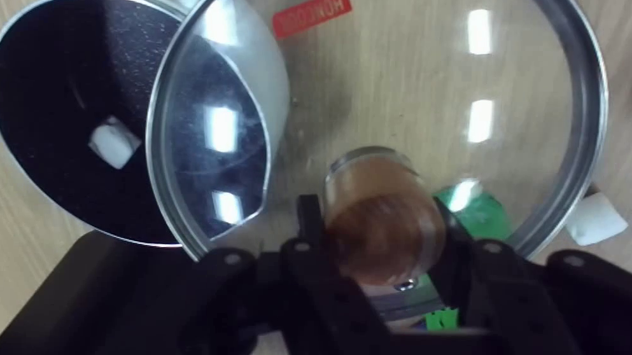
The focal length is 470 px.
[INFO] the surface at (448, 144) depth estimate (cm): 19.4
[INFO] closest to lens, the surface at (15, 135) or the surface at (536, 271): surface at (536, 271)
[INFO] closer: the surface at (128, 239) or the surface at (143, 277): surface at (128, 239)
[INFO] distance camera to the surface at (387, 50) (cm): 17.6
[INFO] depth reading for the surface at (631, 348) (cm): 11.0
